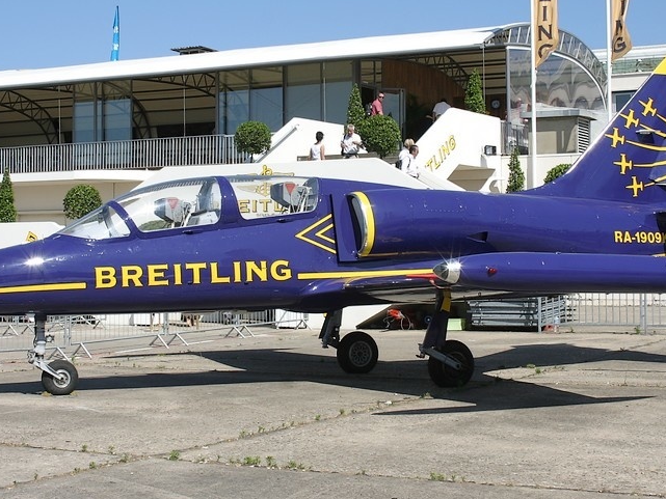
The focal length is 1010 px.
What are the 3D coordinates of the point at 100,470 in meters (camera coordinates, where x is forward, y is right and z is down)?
(7.77, -1.79, 1.70)

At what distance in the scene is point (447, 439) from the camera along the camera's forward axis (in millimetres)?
8922

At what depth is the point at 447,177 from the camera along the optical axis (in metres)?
28.0

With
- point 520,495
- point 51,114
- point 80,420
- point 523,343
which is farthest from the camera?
point 51,114

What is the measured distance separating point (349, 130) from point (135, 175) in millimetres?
7965

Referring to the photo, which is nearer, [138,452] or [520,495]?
[520,495]

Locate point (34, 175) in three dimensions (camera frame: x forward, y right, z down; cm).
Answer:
(3317, -986, -244)

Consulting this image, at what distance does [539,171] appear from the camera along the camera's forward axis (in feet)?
101

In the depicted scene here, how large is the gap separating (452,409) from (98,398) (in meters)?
4.06

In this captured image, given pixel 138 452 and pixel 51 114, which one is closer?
pixel 138 452

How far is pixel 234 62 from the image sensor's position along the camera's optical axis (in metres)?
32.8

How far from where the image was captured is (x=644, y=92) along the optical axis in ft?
50.6

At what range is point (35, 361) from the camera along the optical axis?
11.7 m

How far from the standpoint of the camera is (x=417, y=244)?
41.4ft

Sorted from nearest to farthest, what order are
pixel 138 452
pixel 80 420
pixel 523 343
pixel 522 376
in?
pixel 138 452
pixel 80 420
pixel 522 376
pixel 523 343

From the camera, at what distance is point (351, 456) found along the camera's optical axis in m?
8.20

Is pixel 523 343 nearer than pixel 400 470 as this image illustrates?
No

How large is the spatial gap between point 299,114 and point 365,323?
1394cm

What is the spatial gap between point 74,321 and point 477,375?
1124 cm

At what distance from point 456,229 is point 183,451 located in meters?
5.48

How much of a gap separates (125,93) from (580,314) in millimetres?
20705

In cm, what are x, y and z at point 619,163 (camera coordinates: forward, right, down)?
(1522, 428, -129)

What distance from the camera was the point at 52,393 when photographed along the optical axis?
11847 mm
